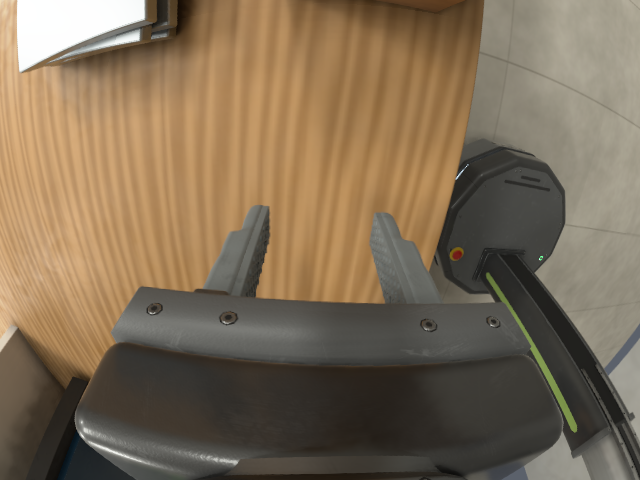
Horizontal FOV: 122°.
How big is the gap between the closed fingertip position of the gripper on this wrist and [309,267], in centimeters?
12.1

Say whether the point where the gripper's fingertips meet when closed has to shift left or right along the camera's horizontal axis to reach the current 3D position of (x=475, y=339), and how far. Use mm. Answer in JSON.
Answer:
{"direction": "right", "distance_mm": 39}

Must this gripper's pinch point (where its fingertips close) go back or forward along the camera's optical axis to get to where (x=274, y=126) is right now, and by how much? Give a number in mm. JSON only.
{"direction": "forward", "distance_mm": 48}

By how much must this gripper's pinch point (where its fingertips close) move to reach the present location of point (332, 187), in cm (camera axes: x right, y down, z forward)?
(0.9, -3.4, 7.5)

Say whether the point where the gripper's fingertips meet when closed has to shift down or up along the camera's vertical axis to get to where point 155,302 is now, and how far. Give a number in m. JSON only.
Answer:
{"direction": "down", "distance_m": 0.025}

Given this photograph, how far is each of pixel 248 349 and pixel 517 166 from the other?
35.60 inches

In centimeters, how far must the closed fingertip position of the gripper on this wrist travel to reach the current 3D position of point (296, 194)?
8.5

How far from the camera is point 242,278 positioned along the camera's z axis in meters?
0.10

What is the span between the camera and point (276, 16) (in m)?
0.17

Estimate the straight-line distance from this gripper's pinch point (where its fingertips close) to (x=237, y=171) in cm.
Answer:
10.5

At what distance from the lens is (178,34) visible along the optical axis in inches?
6.70

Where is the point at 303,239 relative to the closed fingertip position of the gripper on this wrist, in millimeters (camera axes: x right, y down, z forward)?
(-15, 8, 100)

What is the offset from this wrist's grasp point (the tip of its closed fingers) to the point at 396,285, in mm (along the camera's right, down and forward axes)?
(28, 25, -54)

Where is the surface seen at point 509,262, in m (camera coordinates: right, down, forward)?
(0.590, 0.070, 0.809)

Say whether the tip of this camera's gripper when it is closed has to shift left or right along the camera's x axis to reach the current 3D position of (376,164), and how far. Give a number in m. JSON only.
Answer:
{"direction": "right", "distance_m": 0.044}

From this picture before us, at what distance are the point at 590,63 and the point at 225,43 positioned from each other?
140.8cm

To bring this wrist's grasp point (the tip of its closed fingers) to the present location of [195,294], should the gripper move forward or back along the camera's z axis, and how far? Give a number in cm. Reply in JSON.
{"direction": "back", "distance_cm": 8.8}

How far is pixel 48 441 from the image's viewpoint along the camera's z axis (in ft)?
0.93

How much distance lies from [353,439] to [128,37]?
0.749 feet

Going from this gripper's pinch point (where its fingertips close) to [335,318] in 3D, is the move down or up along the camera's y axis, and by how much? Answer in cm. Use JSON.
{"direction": "down", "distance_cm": 2.8}
